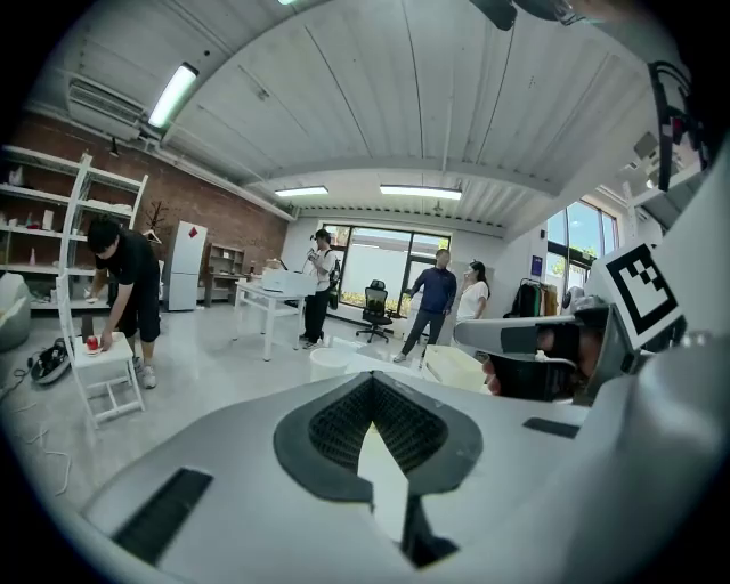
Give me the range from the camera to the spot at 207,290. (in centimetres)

Approximately 270 centimetres

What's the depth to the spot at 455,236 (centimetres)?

Approximately 359 centimetres

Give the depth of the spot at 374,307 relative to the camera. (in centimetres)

Approximately 347 centimetres

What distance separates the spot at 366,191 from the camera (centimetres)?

Approximately 310 centimetres

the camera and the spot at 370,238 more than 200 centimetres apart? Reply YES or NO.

YES

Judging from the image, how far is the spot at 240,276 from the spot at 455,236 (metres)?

Approximately 4.91 metres

